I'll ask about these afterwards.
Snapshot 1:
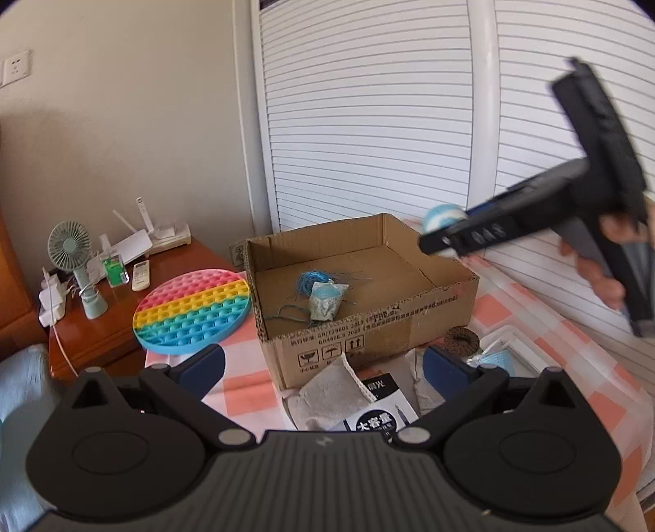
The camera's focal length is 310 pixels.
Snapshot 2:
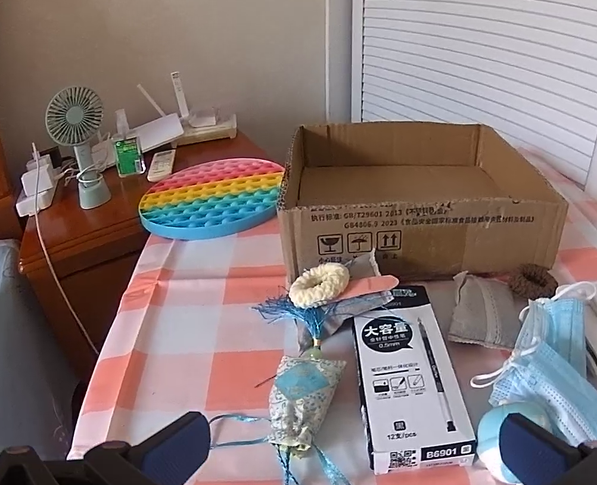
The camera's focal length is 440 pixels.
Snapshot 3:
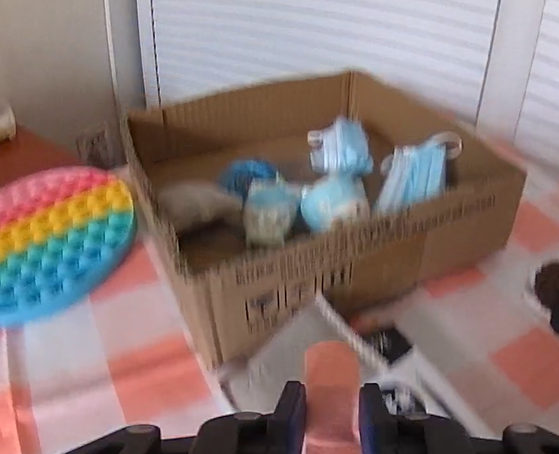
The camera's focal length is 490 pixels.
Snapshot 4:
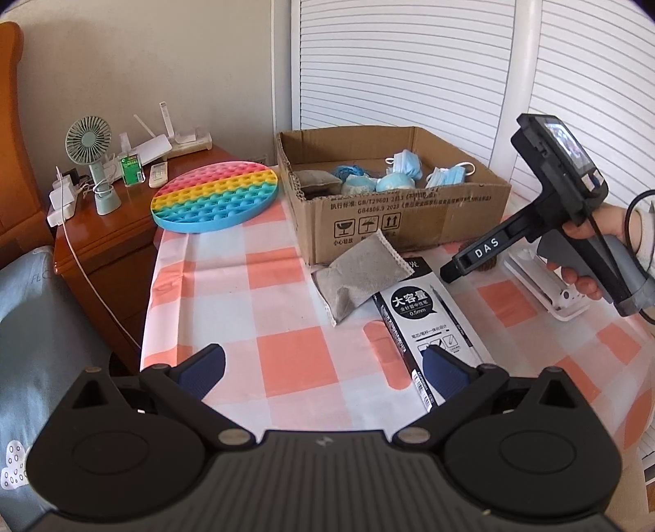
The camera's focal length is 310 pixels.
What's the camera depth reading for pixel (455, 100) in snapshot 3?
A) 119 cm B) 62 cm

B

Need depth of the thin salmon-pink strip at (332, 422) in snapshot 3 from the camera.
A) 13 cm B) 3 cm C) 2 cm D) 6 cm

A

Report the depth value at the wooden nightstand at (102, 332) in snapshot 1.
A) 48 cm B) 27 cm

A

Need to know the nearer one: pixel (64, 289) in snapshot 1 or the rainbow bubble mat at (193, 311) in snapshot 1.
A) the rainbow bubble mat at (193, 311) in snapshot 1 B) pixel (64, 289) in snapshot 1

A

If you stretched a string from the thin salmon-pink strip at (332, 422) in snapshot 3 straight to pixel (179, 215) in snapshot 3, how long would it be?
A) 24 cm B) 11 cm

A

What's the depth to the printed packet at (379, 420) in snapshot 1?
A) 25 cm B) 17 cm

A

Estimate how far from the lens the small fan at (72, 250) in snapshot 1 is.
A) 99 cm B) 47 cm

B

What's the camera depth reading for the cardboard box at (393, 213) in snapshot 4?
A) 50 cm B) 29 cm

B

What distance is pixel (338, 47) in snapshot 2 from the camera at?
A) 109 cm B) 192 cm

A

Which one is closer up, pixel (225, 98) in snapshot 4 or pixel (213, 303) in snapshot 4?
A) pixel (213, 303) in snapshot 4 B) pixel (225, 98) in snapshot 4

A

